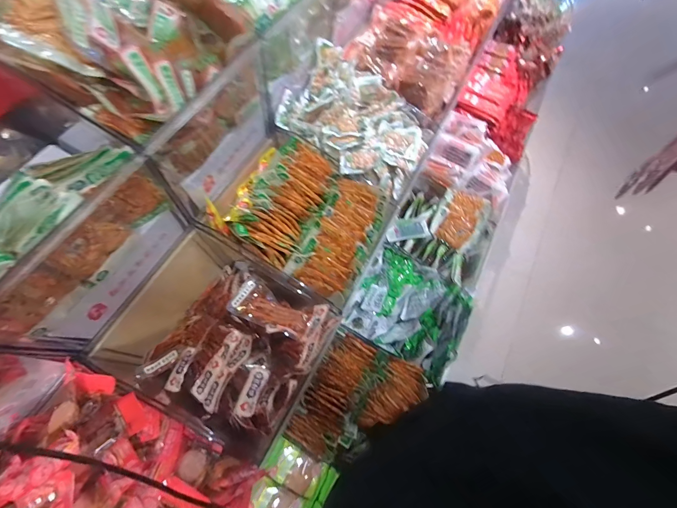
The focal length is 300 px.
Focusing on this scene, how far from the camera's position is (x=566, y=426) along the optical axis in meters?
0.399

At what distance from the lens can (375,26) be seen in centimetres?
77.2

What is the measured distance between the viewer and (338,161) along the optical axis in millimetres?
615

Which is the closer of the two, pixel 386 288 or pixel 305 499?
pixel 305 499

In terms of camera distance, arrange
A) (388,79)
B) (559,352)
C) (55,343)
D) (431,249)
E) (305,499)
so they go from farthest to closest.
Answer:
(559,352) → (431,249) → (388,79) → (305,499) → (55,343)

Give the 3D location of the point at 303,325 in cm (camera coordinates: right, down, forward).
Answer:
(-5.8, 12.0, 50.2)

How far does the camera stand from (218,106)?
0.431 metres

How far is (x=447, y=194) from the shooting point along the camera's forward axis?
878 millimetres

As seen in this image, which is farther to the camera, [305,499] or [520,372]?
[520,372]

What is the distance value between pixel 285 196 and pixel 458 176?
21.95 inches

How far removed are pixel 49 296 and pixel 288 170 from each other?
1.270ft

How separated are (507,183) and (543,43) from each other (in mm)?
844

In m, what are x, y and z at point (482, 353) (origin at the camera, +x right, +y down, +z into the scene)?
(0.855, 0.592, 1.786)

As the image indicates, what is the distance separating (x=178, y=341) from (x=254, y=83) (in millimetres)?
480

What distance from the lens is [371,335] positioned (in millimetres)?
729

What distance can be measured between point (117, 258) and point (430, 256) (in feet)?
2.322

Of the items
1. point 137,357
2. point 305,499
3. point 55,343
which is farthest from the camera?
point 305,499

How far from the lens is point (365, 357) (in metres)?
0.682

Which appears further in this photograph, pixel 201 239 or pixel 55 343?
pixel 201 239

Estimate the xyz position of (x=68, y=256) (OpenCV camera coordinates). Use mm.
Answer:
(-301, 2, 334)

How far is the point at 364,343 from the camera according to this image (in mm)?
693

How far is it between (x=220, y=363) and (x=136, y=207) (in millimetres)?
268

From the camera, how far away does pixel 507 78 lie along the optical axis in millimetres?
1152
